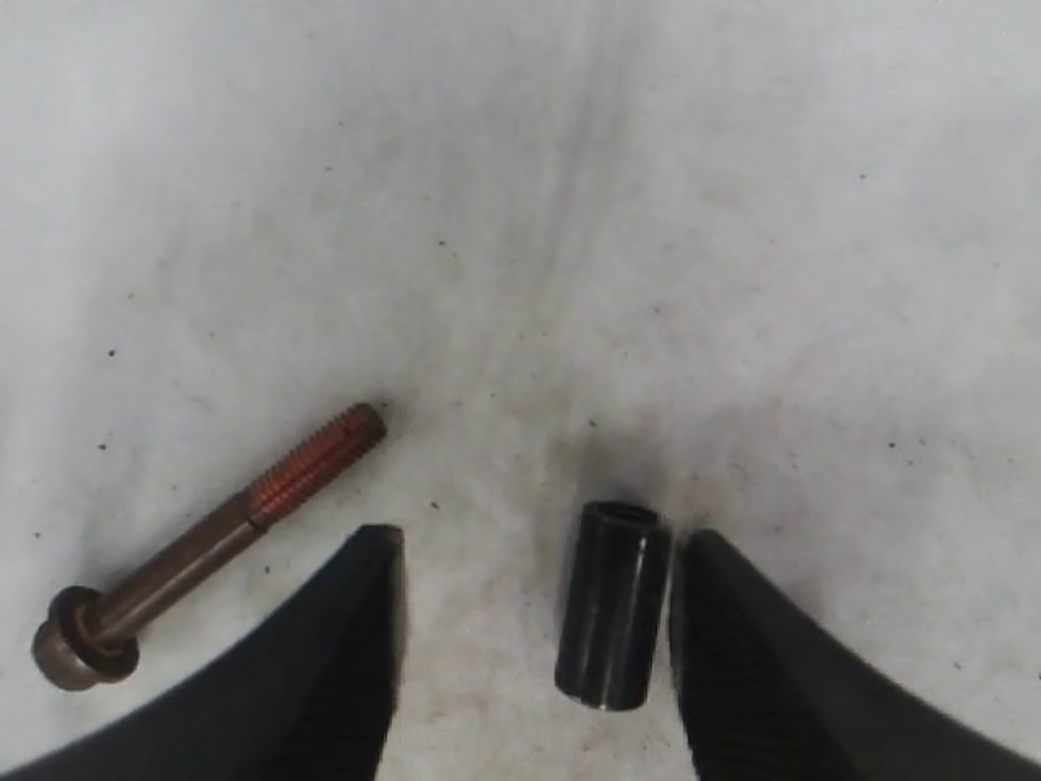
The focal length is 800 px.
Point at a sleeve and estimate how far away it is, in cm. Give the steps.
Location: (615, 604)
Opposite edges: (595, 706), (632, 505)
Span in pixels = sqrt((632 - 595)**2 + (706 - 505)**2) = 204 px
Physical span ~ 3.7 cm
Depth = focal length * physical span / span in pixels = 800 * 3.7 / 204 = 14.5 cm
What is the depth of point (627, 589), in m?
0.150
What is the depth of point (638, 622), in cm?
15.0
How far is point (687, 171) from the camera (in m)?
0.158
